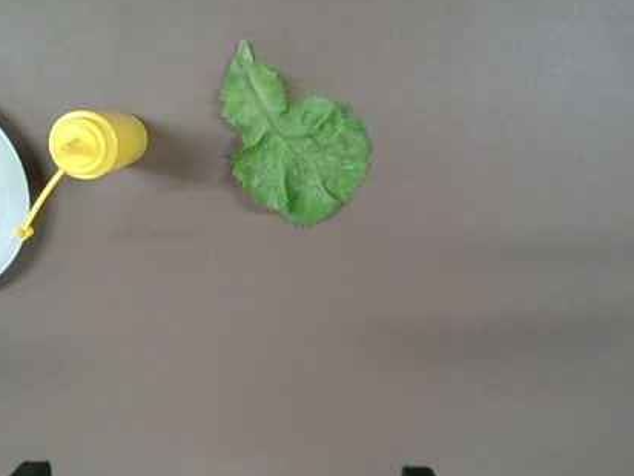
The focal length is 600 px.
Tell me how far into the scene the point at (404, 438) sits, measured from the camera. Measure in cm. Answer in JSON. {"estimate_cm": 62.0}
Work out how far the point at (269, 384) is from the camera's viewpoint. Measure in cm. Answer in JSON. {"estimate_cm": 59.9}
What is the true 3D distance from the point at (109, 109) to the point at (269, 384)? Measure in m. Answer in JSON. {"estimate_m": 0.309}
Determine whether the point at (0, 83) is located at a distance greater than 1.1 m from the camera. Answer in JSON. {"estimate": false}
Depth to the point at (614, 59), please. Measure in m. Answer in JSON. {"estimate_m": 0.558}
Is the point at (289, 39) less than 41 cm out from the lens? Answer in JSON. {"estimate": false}
